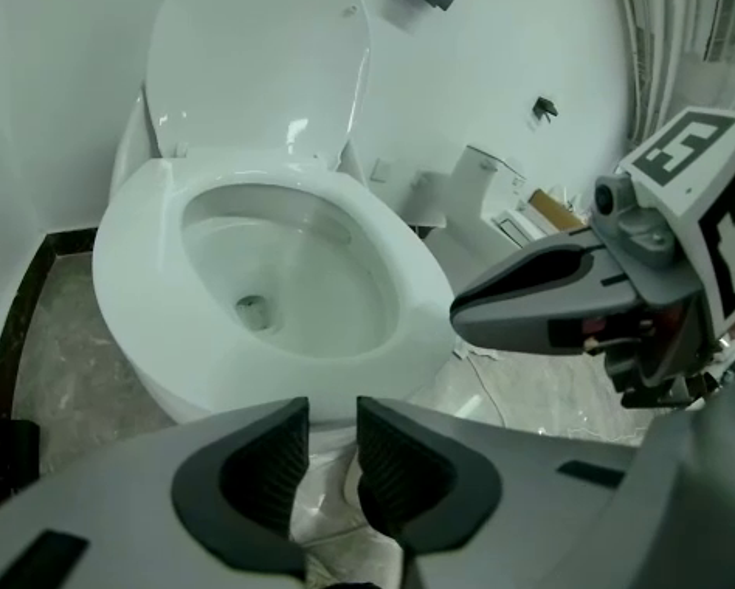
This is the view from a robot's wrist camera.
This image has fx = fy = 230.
Which would the camera see as farther away: the point at x=315, y=475 or the point at x=414, y=103?
(A) the point at x=315, y=475
(B) the point at x=414, y=103
(B)
Which is nearest the camera out of the point at x=231, y=127 and the point at x=506, y=213?
(A) the point at x=231, y=127
(B) the point at x=506, y=213
(A)
Give the depth of the point at x=442, y=166 relative to the camera.
(A) 42 cm
(B) 173 cm
(C) 67 cm
(D) 108 cm
(D)
I'd like the distance from the camera to the point at x=529, y=137.
(A) 311 cm
(B) 194 cm
(C) 122 cm
(C)
What's the depth of the point at x=259, y=248 in this frame?
(A) 40 cm
(B) 20 cm
(A)
